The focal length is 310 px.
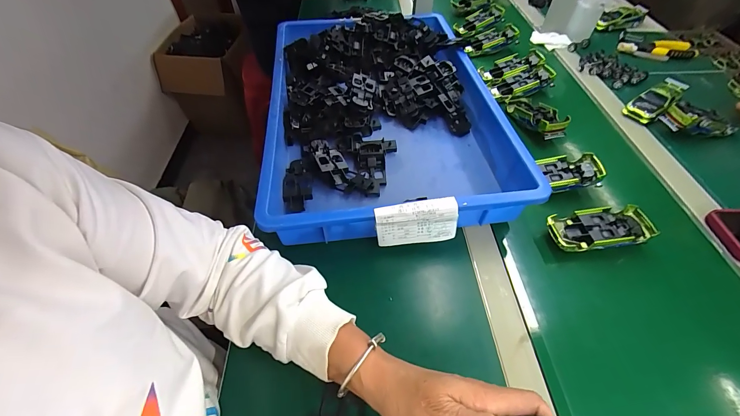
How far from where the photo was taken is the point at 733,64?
116.7 cm

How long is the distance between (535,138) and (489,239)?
0.878 ft

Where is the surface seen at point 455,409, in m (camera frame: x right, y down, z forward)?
(0.058, 0.136, 0.212)

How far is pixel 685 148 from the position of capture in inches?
24.84

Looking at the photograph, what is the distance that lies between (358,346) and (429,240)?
18.1cm

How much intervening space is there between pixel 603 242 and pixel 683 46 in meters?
0.733

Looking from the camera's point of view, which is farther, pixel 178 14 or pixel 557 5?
pixel 178 14

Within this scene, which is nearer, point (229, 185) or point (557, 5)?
point (557, 5)

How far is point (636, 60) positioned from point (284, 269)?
0.967 m

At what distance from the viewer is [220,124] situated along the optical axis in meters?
1.534

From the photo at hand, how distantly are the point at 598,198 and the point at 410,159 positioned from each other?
0.989ft

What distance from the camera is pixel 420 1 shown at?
0.766 meters

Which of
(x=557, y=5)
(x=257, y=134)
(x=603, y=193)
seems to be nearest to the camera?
(x=603, y=193)

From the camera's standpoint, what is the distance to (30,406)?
0.501 feet

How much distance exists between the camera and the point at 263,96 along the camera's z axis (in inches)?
46.51

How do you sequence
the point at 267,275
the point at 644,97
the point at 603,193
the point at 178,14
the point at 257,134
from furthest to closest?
the point at 178,14, the point at 257,134, the point at 644,97, the point at 603,193, the point at 267,275

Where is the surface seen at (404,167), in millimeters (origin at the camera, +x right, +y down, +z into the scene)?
(58, -68, 526)

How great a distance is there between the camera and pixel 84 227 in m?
0.196

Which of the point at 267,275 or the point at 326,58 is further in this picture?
the point at 326,58

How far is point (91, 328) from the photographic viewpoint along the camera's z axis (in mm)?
177

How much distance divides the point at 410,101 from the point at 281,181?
273 millimetres

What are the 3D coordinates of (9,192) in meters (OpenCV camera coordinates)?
(-0.185, -0.008, 0.161)

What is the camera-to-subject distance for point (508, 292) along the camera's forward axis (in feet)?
1.305
